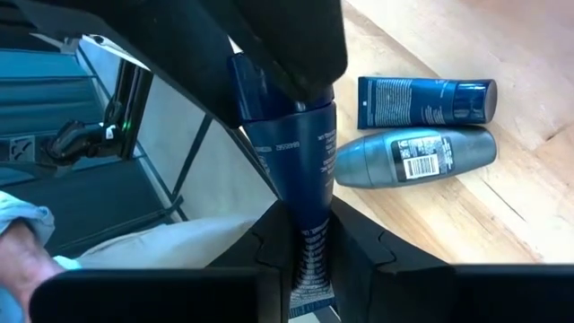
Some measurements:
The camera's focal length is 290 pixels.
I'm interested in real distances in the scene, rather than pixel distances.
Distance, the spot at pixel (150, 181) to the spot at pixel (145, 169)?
~11.8 cm.
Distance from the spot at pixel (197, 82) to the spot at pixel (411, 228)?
~22.7 cm.
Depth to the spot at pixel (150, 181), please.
~239.2 cm.
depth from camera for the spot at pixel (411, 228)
~25.4 cm.
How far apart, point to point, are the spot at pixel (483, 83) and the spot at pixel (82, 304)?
~22.2 cm.
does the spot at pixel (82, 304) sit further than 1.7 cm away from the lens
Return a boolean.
True
